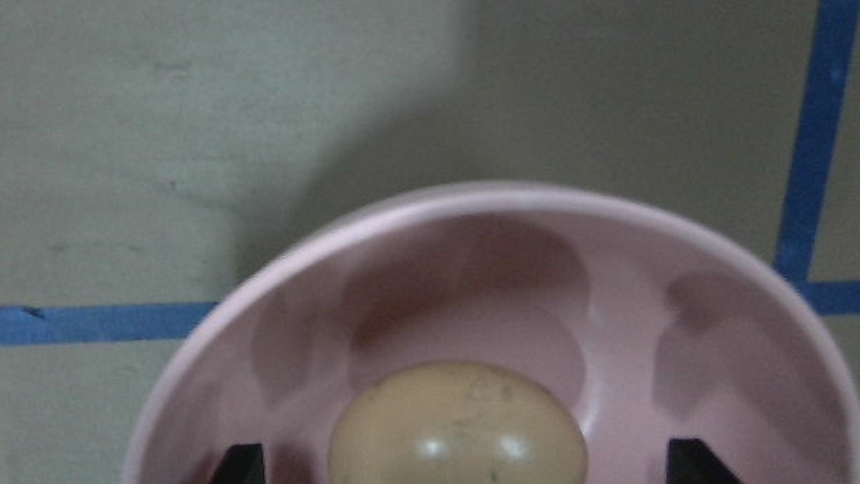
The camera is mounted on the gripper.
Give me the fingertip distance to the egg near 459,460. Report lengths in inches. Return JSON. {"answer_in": 1.5}
